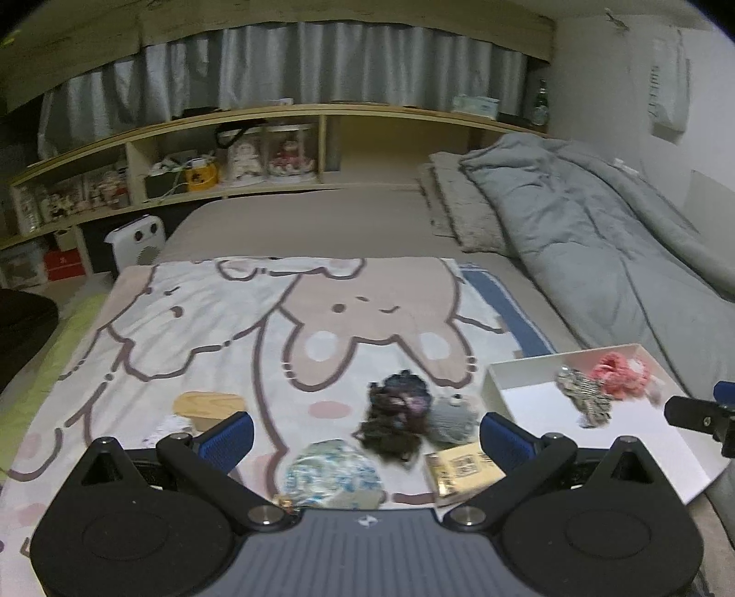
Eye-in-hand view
The surface at (282, 90) is at a depth of 1097 mm.
Seen from the camera, the surface at (83, 255) lies at a depth of 1038 mm.
From the viewpoint of this photo, the surface at (550, 473) is 72 mm away.
As far as I can tell, the surface at (443, 109) is 1208 mm from the camera.
